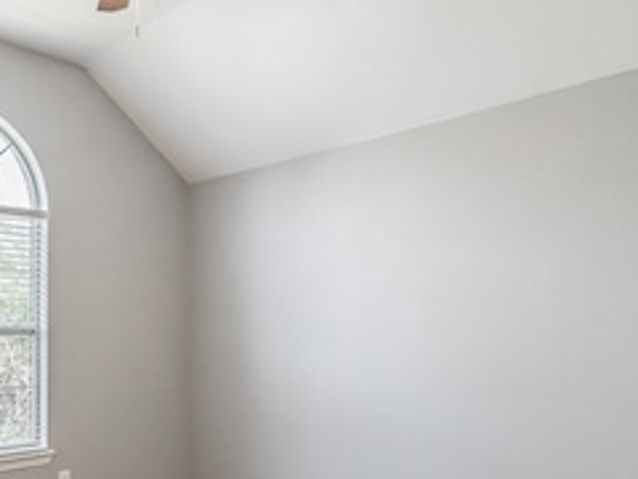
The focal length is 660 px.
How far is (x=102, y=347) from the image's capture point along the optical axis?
151 inches

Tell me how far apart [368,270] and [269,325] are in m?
0.72

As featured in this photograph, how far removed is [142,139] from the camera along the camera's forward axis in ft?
14.0

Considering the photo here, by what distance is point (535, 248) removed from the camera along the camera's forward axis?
3288 millimetres

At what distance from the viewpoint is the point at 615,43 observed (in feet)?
10.1

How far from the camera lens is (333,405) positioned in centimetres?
376

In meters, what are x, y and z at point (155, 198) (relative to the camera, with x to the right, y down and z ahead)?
(-1.09, -0.27, 4.31)

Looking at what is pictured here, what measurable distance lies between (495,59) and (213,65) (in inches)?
52.8

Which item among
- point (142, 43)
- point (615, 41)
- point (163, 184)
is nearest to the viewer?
point (615, 41)

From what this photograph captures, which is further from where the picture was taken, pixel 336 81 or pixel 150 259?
pixel 150 259

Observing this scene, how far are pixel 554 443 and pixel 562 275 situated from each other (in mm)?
711

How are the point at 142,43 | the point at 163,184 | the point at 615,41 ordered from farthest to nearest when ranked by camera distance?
the point at 163,184 > the point at 142,43 > the point at 615,41

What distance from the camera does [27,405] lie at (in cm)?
344

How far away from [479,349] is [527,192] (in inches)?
28.3

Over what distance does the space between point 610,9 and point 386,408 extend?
1910 mm

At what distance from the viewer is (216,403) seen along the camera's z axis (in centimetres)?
425

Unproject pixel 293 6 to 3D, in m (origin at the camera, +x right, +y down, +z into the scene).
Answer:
(-0.17, -1.03, 3.26)

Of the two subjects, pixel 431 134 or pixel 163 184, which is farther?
pixel 163 184

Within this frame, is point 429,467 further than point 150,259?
No

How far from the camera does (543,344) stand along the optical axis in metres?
3.21

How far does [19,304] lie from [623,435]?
290 cm

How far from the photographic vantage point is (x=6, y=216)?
3.44 metres

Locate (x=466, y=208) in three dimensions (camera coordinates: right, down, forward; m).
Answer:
(0.62, -0.11, 3.48)
